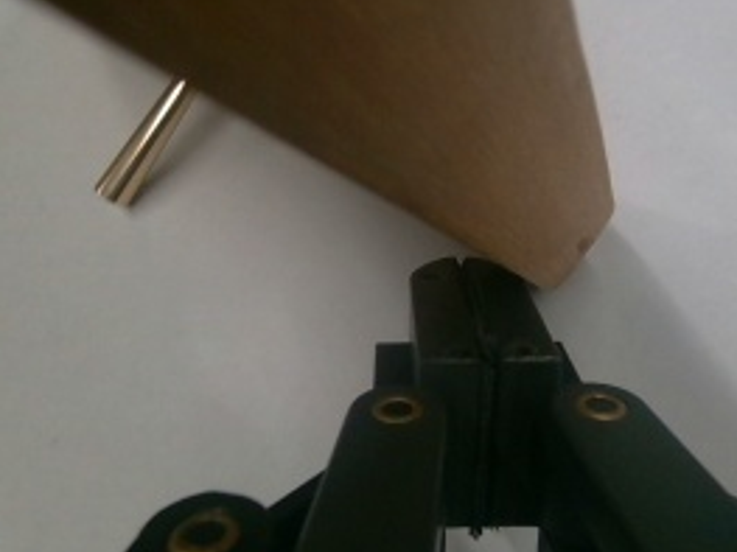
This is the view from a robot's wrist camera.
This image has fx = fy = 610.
> What's the depth to pixel (724, 222)? (Unit: centimetres) Leave out the unit.
11.9
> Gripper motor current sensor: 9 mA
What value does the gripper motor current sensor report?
The gripper motor current sensor reports 9 mA.
> From this vantage point, how far off is pixel (290, 472)? (Unit: centimetres) Leave out the unit.
11.1
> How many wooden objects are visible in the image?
One wooden object.
> Checking: how far is the spot at (144, 141) from my camera right now? (Unit: centimetres) Leave out the unit.
14.3
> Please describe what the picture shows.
A closed black gripper is positioned beside a brown wooden object on a pale surface, with a shiny, gold-coloured metal piece partly hidden beyond the wood.
